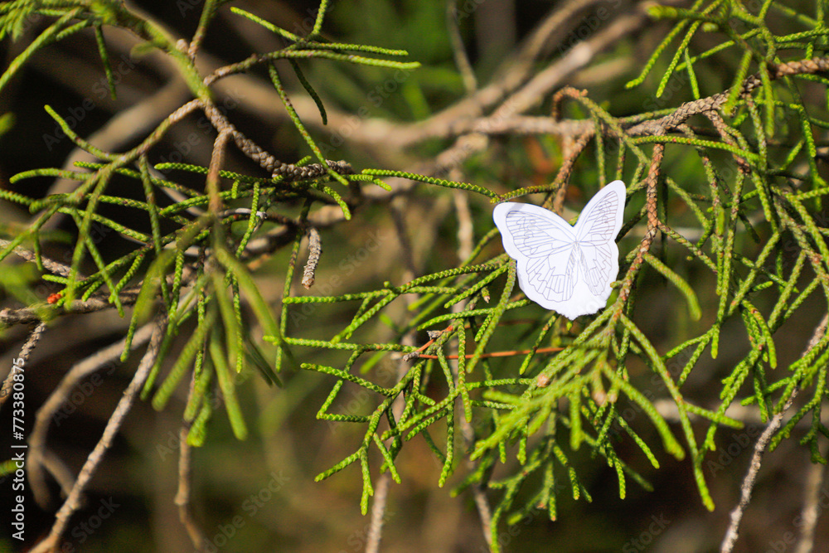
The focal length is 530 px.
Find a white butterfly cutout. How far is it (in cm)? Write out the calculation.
Location: (565, 250)
Edge pixels: (504, 249), (618, 252)
Size in the image = √((618 - 504)² + (252 - 249)²) = 114 px
Actual size ≈ 4.2 cm
Distance from the camera = focal length × actual size / size in the image = 530 × 4.2 / 114 = 19.5 cm
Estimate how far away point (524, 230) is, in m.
0.203
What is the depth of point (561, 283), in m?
0.195
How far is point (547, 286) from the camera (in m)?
0.196
